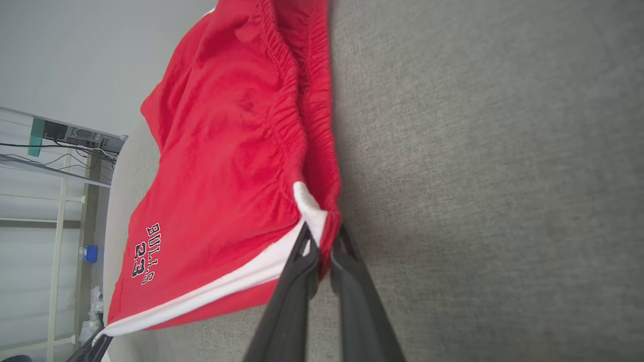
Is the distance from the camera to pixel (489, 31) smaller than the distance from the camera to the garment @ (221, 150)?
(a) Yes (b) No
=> a
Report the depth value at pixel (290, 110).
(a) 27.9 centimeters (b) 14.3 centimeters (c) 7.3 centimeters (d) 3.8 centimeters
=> b
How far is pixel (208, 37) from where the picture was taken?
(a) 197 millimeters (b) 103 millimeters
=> a
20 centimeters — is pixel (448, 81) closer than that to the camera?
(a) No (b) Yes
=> b
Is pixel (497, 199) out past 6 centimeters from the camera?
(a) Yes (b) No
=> a
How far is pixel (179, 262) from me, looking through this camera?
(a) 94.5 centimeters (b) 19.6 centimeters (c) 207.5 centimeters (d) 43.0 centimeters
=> b
